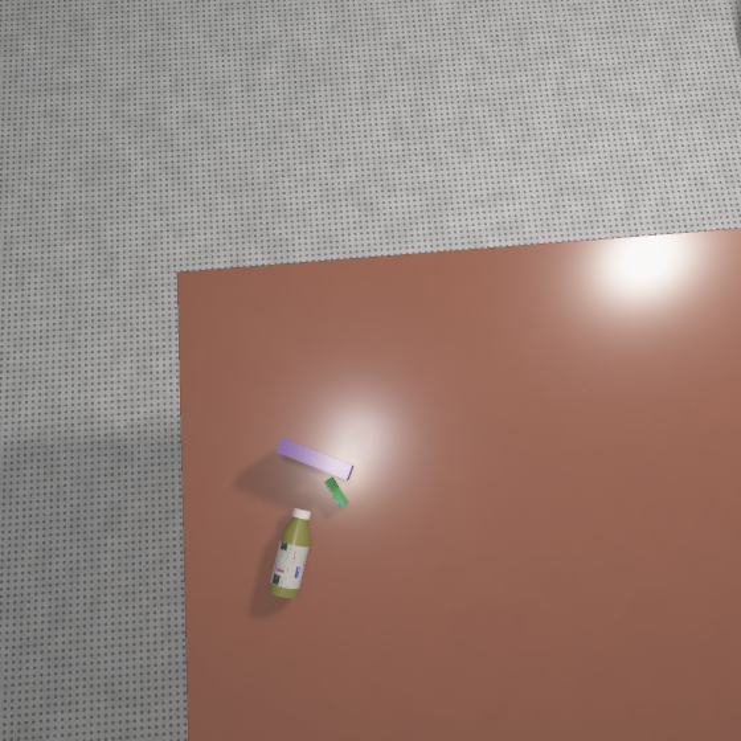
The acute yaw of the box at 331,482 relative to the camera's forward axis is 32°.
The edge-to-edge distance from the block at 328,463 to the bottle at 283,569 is 7.2 cm.
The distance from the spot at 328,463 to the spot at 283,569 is 18.8 cm.
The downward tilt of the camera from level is 79°.
